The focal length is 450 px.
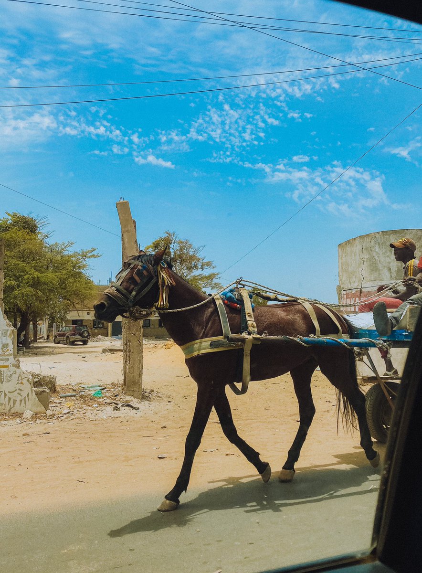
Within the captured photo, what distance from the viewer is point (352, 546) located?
10.2 ft

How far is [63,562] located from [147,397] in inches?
298

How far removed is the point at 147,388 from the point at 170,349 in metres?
9.41

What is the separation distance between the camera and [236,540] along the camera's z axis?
3447 millimetres

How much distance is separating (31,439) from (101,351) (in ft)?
68.7

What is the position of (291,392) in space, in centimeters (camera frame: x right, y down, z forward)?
(216, 284, 1213)

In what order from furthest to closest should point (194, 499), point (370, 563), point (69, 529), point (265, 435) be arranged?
point (265, 435)
point (194, 499)
point (69, 529)
point (370, 563)

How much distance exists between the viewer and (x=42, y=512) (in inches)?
165

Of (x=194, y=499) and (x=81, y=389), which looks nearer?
(x=194, y=499)

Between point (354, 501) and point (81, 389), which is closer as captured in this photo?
point (354, 501)

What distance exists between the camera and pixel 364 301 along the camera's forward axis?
16.9 ft

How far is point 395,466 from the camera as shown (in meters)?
2.04

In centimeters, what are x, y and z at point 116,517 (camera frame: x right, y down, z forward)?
(-83, 203, 397)

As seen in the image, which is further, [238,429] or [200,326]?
[238,429]

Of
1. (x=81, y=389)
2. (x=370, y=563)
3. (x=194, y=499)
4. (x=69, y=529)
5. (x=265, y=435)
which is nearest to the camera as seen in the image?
(x=370, y=563)

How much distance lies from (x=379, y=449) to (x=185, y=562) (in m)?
3.72

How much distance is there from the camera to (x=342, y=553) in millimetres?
2977

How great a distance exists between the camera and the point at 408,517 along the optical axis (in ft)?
6.52

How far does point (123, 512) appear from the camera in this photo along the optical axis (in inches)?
162

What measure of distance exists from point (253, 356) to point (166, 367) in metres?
12.3

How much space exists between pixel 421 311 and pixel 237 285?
2.94m

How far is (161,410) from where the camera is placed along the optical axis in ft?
32.3

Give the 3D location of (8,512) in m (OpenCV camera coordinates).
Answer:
(-1.90, 2.11, 4.23)
